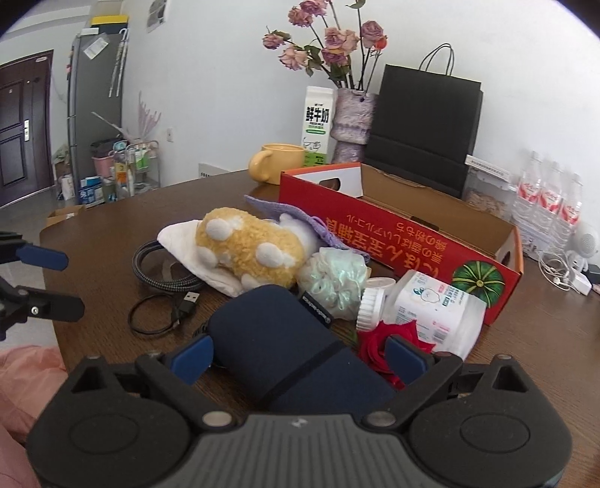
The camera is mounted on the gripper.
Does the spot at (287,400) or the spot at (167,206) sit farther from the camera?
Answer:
The spot at (167,206), I'd say.
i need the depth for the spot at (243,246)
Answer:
Maybe 22.6 centimetres.
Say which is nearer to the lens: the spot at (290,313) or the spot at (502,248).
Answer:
The spot at (290,313), I think.
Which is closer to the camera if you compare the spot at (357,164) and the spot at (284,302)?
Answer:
Going with the spot at (284,302).
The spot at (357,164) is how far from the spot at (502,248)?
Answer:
31.3 centimetres or so.
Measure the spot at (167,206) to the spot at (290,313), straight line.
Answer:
~35.0 centimetres
